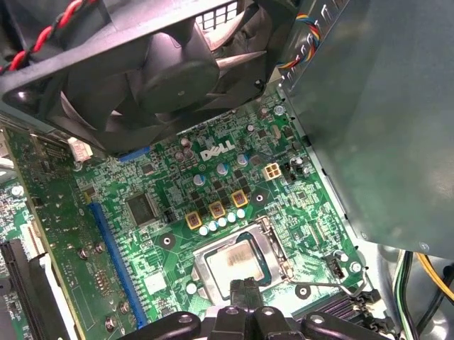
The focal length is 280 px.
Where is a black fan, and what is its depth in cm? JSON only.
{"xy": [142, 88], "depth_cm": 10.5}
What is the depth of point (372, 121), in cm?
14.2
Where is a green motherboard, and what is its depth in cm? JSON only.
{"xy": [196, 207], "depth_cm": 20.8}
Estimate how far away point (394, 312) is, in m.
0.209
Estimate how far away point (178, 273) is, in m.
0.201
